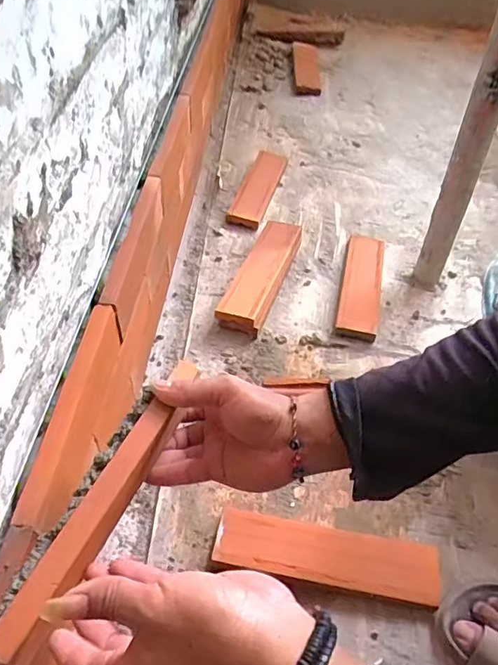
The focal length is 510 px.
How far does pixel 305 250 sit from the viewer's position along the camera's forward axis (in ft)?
2.76

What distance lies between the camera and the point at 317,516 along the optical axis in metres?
0.55

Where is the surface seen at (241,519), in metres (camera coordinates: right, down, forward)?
(-0.008, 0.197, 0.522)

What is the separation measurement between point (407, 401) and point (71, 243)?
31.9 centimetres

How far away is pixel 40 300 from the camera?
409mm

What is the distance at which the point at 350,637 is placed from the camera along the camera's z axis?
47.8cm

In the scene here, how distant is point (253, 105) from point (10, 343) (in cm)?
92.6

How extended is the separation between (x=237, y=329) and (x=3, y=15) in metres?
0.45

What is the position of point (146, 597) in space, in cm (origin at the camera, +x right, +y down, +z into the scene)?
(-5.3, 13.6, 25.1)

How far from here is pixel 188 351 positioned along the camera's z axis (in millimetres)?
701

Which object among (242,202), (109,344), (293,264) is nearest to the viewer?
(109,344)

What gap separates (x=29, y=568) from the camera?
28.8cm

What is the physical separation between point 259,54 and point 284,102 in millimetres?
189

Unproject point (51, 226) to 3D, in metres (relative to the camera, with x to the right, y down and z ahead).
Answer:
(-0.160, -0.085, 0.420)

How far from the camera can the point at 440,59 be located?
121.9cm

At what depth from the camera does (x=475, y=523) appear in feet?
1.85

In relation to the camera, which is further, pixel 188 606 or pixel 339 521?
pixel 339 521

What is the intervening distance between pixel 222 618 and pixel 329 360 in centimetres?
49.0

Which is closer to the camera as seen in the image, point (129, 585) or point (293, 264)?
point (129, 585)

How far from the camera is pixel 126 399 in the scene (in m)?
0.58

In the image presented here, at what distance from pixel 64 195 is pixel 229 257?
0.41m

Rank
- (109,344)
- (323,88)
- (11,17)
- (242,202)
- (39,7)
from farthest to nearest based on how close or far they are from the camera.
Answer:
(323,88), (242,202), (109,344), (39,7), (11,17)

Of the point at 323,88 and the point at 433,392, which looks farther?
the point at 323,88
